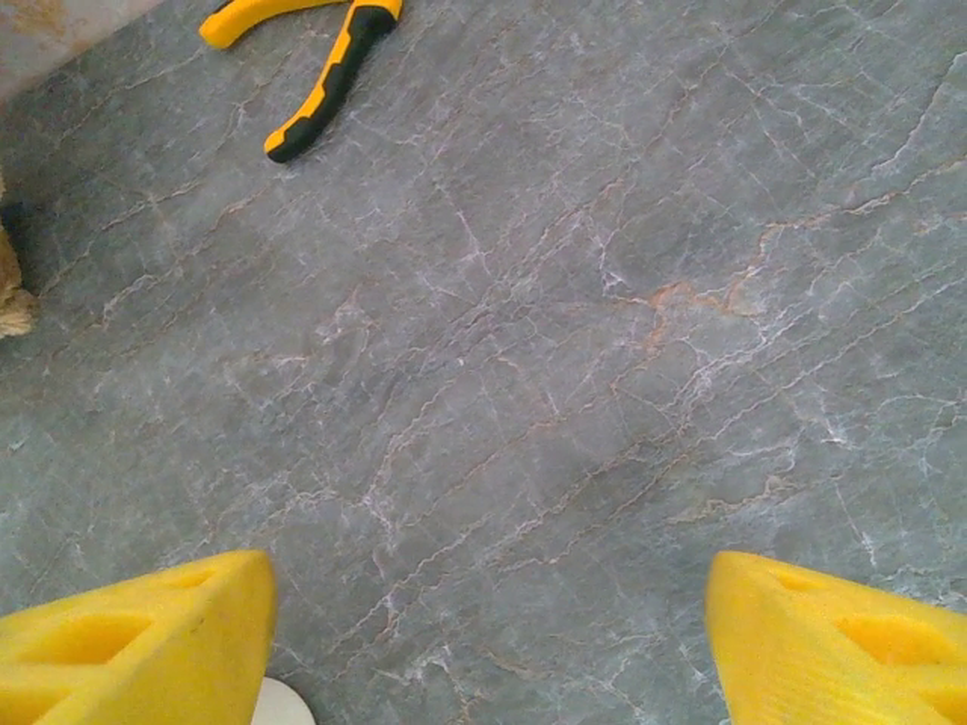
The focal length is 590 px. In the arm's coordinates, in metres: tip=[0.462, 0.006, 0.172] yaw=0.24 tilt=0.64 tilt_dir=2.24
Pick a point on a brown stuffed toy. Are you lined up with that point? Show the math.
Brown stuffed toy: pixel (18, 305)
Where the gripper would land if lowered straight down: (603, 489)
Error right in the picture ≈ -0.306 m
Error up in the picture ≈ 0.090 m
Picture right, in the arm's axes = (cos(yaw), sin(yaw)) = (cos(0.24), sin(0.24)) = (0.971, 0.238)
Picture up, in the arm's axes = (-sin(yaw), cos(yaw)) = (-0.238, 0.971)
Move = error right * picture right + error up * picture up = -0.306 * (0.971, 0.238) + 0.090 * (-0.238, 0.971) = (-0.319, 0.015) m
New position = tip + move = (0.462, 0.006) + (-0.319, 0.015) = (0.143, 0.021) m
Distance to move = sqrt((-0.319)^2 + 0.015^2) = 0.319 m
Lined up (within 0.02 m)? 0.319 >= 0.02, so no
